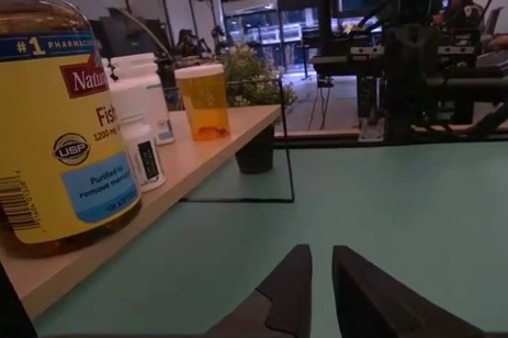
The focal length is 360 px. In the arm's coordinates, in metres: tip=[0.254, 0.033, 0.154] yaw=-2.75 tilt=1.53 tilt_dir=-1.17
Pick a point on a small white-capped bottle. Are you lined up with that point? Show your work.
Small white-capped bottle: pixel (140, 72)
Where the gripper would land if lowered vertically: below the picture
Offset right in the picture ≈ -0.143 m
Offset up in the picture ≈ 0.253 m
Picture right, in the arm's axes = (cos(yaw), sin(yaw)) = (cos(-2.75), sin(-2.75)) = (-0.924, -0.382)
Picture up, in the arm's axes = (-sin(yaw), cos(yaw)) = (0.382, -0.924)
Move = offset right × picture right + offset up × picture up = -0.143 × (-0.924, -0.382) + 0.253 × (0.382, -0.924) = (0.229, -0.179) m
Target = tip + move = (0.254, 0.033) + (0.229, -0.179) = (0.483, -0.146) m
Distance to move = √(0.229² + (-0.179)²) = 0.291 m
Lined up (within 0.02 m)? 0.291 ≥ 0.02, so no
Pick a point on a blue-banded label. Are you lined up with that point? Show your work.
Blue-banded label: pixel (100, 184)
Where the gripper would land if lowered vertically: below the picture
Offset right in the picture ≈ -0.101 m
Offset up in the picture ≈ 0.067 m
Picture right, in the arm's axes = (cos(yaw), sin(yaw)) = (cos(-2.75), sin(-2.75)) = (-0.924, -0.382)
Picture up, in the arm's axes = (-sin(yaw), cos(yaw)) = (0.382, -0.924)
Move = offset right × picture right + offset up × picture up = -0.101 × (-0.924, -0.382) + 0.067 × (0.382, -0.924) = (0.119, -0.023) m
Target = tip + move = (0.254, 0.033) + (0.119, -0.023) = (0.373, 0.010) m
Distance to move = √(0.119² + (-0.023)²) = 0.121 m
Lined up (within 0.02 m)? 0.121 ≥ 0.02, so no
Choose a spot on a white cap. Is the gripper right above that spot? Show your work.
White cap: pixel (204, 70)
Where the gripper would land if lowered vertically: below the picture
Offset right in the picture ≈ -0.085 m
Offset up in the picture ≈ 0.256 m
Picture right, in the arm's axes = (cos(yaw), sin(yaw)) = (cos(-2.75), sin(-2.75)) = (-0.924, -0.382)
Picture up, in the arm's axes = (-sin(yaw), cos(yaw)) = (0.382, -0.924)
Move = offset right × picture right + offset up × picture up = -0.085 × (-0.924, -0.382) + 0.256 × (0.382, -0.924) = (0.176, -0.204) m
Target = tip + move = (0.254, 0.033) + (0.176, -0.204) = (0.430, -0.171) m
Distance to move = √(0.176² + (-0.204)²) = 0.269 m
Lined up (within 0.02 m)? 0.269 ≥ 0.02, so no
